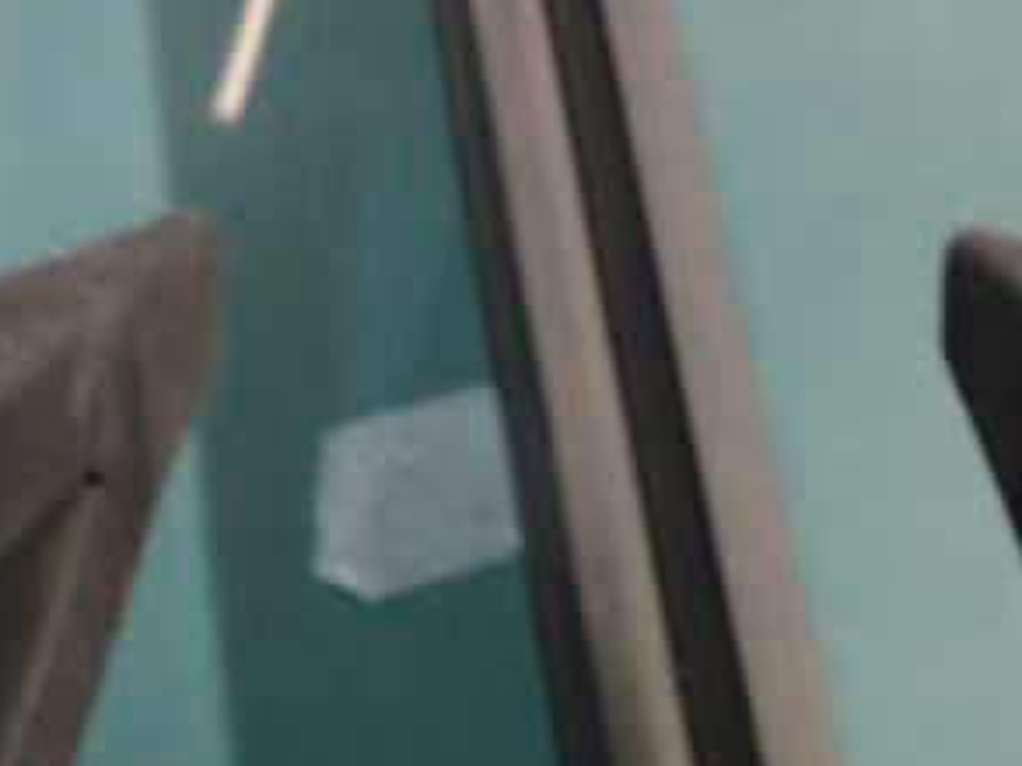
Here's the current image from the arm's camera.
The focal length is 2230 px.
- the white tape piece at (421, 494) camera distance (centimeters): 22.9
